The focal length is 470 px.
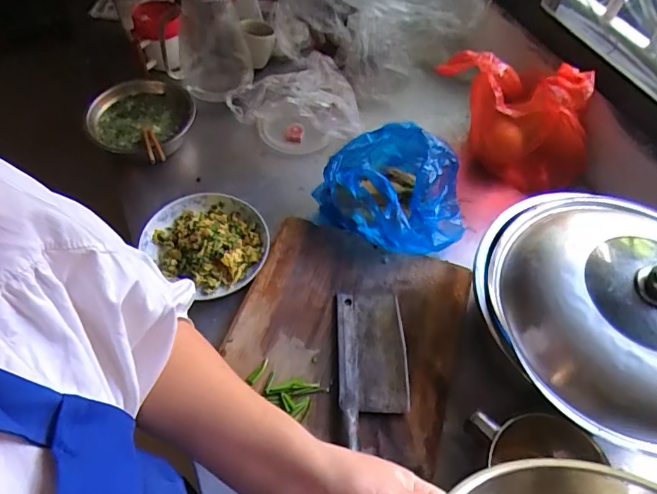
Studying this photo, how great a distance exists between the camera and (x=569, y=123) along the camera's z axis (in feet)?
2.468

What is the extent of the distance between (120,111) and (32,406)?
31.13 inches

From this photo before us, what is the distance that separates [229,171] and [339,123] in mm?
228

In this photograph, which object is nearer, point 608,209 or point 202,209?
point 608,209

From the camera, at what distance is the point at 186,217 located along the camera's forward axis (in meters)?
0.768

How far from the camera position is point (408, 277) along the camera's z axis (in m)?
0.723

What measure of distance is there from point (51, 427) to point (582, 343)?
54.6 centimetres

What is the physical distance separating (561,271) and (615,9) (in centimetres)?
65.6

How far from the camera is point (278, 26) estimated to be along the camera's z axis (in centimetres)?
107.4

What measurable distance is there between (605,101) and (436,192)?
1.517 ft

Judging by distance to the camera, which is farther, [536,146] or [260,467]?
[536,146]

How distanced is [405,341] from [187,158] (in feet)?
1.789

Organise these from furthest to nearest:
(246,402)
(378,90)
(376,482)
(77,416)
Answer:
(378,90)
(246,402)
(376,482)
(77,416)

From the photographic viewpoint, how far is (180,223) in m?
0.756

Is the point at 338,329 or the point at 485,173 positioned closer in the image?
the point at 338,329

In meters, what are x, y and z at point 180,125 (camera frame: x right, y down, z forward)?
(-0.275, -0.225, 0.872)

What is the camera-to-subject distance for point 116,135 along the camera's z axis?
2.784ft

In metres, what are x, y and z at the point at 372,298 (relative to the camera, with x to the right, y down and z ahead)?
(0.066, 0.077, 0.706)

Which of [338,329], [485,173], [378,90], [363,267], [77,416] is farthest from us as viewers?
[378,90]

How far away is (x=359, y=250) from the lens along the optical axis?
75.1cm

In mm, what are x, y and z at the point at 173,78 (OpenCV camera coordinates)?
(-299, -323, 900)

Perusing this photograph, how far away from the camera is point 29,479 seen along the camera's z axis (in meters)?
0.209

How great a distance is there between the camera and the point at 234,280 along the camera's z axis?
0.712 metres
